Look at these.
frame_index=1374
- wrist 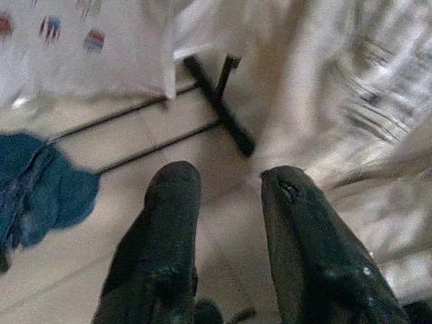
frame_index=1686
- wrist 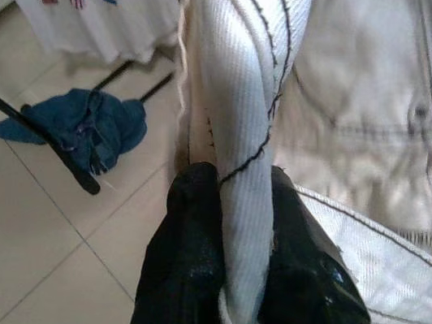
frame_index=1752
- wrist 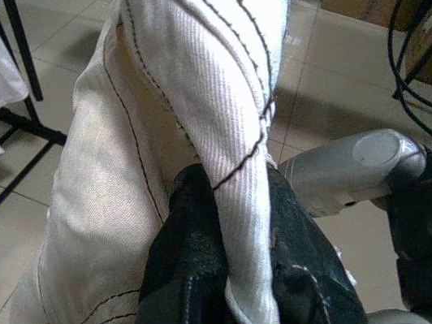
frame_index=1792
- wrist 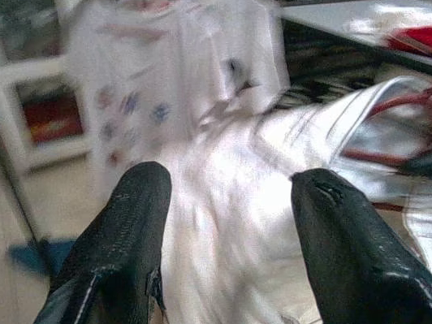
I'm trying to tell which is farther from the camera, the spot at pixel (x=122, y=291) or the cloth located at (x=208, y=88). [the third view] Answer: the spot at pixel (x=122, y=291)
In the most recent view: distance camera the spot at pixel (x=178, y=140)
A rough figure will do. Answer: approximately 32 inches
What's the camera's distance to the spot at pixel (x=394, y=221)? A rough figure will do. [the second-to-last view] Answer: approximately 13 inches
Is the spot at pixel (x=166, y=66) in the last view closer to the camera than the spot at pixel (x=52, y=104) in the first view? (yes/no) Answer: yes
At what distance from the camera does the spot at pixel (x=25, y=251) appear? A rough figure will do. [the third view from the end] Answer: approximately 34 inches
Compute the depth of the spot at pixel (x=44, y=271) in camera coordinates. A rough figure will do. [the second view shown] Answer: approximately 33 inches
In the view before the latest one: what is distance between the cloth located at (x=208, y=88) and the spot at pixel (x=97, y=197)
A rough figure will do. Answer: approximately 3 inches
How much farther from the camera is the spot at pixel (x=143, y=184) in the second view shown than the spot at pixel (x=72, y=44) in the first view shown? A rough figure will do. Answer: 13 inches
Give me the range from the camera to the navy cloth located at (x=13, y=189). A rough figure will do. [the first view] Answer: approximately 30 inches
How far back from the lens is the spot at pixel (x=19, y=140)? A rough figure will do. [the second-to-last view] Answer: approximately 39 inches
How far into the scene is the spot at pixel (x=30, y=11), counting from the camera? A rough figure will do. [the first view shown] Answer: approximately 20 inches
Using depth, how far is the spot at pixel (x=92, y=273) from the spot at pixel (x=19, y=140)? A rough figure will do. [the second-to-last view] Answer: approximately 42 inches
